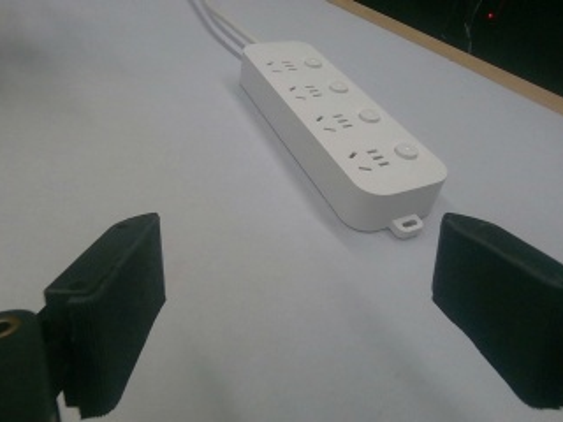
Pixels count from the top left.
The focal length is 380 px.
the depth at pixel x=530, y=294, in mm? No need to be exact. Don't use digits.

seventy-three millimetres

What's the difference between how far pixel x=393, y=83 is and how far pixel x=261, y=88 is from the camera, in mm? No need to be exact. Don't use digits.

eighty-seven millimetres

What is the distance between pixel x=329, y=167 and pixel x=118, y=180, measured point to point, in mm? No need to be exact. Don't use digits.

one hundred thirty-three millimetres

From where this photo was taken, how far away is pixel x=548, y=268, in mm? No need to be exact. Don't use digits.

seventy-four millimetres

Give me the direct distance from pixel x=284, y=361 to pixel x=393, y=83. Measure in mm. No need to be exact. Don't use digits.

three hundred nine millimetres

